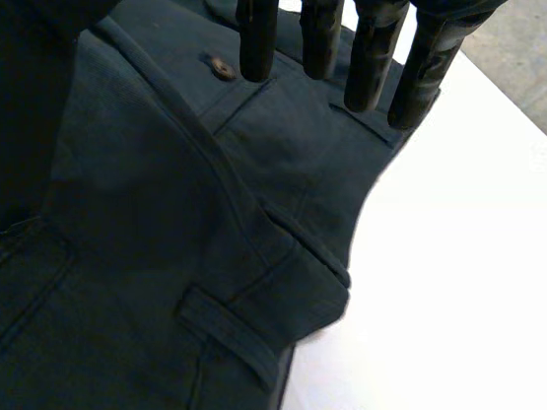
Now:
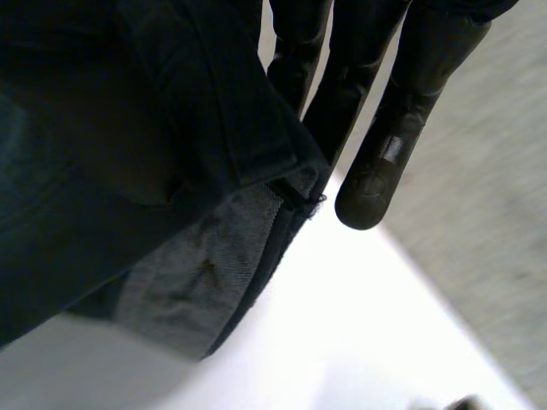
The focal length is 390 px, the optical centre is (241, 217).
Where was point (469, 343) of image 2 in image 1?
out of view
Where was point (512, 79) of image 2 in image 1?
out of view
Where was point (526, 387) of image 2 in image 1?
out of view
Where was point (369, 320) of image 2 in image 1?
out of view
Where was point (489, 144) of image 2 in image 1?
out of view
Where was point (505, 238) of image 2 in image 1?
out of view
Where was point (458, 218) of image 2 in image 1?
out of view
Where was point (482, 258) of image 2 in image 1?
out of view
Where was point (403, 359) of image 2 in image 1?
out of view
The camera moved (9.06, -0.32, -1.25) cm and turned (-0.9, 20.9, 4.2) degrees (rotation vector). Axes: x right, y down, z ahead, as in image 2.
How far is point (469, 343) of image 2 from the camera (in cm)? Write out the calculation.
Same point in image 1: out of view, so can't triangulate
Depth by eye ≈ 54.0 cm
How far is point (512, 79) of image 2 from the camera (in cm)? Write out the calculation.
Same point in image 1: out of view, so can't triangulate
Depth by eye ≈ 47.6 cm
